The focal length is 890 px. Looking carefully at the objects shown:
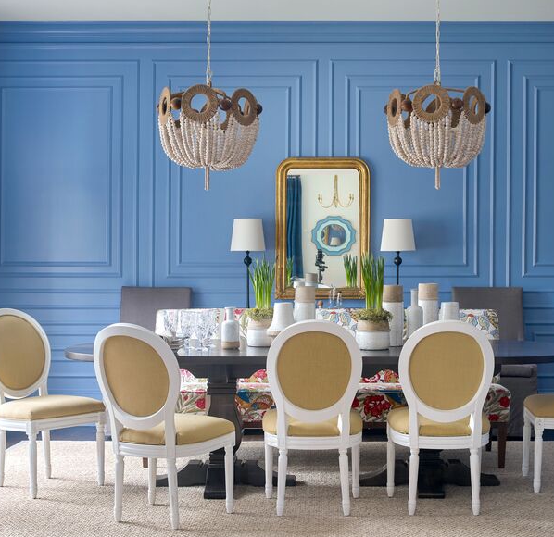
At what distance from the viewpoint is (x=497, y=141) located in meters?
6.32

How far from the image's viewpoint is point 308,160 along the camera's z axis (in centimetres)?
638

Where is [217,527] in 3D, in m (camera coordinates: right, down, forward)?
(-0.26, 1.12, 3.94)

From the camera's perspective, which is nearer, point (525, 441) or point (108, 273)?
point (525, 441)

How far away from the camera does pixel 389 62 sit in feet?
20.8

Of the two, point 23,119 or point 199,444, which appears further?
point 23,119

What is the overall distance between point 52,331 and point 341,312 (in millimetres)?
2196

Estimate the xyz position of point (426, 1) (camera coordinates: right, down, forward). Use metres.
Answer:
(0.99, -1.77, 5.79)

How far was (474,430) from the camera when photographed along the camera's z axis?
3.97m

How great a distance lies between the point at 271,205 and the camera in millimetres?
6453

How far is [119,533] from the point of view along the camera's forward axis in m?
3.84

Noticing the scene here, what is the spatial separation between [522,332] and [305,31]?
2643 millimetres

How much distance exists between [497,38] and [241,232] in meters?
2.31

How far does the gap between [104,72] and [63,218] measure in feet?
3.59

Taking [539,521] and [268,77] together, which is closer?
[539,521]

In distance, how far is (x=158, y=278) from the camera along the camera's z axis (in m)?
6.50

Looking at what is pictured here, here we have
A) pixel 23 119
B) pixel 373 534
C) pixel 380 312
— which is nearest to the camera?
pixel 373 534

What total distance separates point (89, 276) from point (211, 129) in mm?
2113

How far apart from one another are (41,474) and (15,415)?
0.66 meters

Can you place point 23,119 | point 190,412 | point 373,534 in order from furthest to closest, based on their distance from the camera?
point 23,119 > point 190,412 > point 373,534

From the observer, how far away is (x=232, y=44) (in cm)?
639

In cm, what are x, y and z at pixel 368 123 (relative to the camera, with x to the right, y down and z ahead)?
(66, -105, 638)

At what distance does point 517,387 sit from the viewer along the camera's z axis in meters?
5.59
